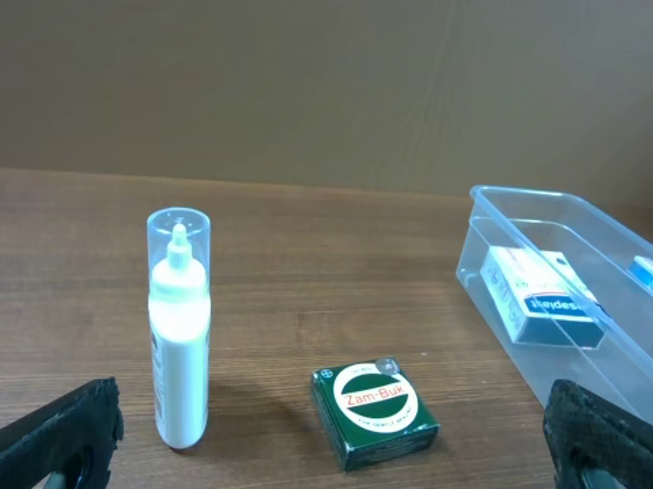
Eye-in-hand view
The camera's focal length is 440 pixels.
What's the camera's distance to the spot at <479, 408> (millimeters)?

321

depth of the spot at <464, 349>
Use millimeters.

374

How much larger is the depth of the spot at <614, 209> than that of the spot at <185, 56> (millimeters)?

201

How far off is the spot at <274, 95> from whoever took this picture (millimeters)?

561

Tell me how far into the scene the spot at <468, 201> sits, measured from the camera. Use millimeters.

665

